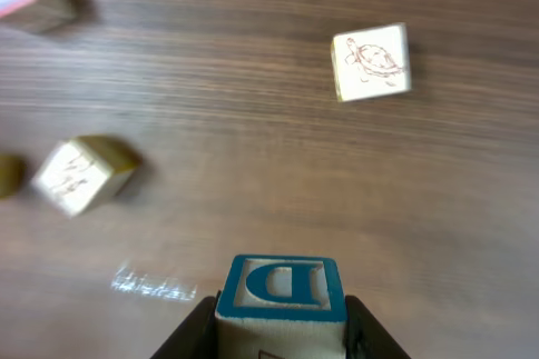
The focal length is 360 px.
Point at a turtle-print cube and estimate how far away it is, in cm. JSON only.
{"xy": [371, 63], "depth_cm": 17.3}
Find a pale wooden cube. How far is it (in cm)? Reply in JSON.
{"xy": [282, 305], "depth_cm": 7.9}
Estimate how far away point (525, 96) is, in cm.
19.9
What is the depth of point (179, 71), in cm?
20.8
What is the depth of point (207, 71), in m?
0.21
